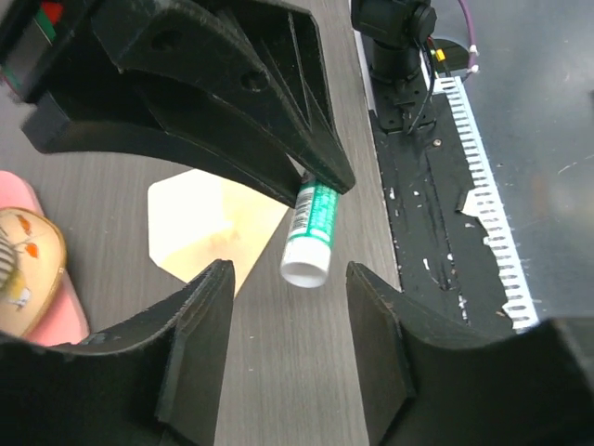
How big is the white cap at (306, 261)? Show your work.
Actual span: about 1.9 cm
Edges: (282, 258), (329, 265)
Span in pixels = sqrt((329 - 282)^2 + (265 - 258)^2) = 48 px
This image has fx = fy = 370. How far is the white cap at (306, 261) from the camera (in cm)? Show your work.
Depth = focal length * actual span / span in pixels = 370 * 1.9 / 48 = 14.6 cm
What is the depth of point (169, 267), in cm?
46.1
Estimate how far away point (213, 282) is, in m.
0.115
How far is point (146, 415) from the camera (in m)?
0.063
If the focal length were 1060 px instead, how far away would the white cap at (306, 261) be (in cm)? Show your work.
Depth = focal length * actual span / span in pixels = 1060 * 1.9 / 48 = 42.0 cm
